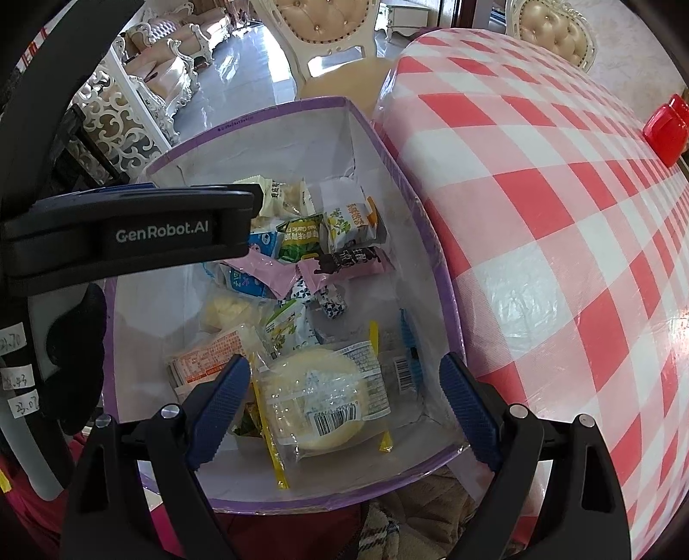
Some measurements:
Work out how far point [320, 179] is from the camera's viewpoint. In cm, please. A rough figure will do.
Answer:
I'd say 31 centimetres.
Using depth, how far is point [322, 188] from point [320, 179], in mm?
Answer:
13 millimetres
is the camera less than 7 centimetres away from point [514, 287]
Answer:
No.
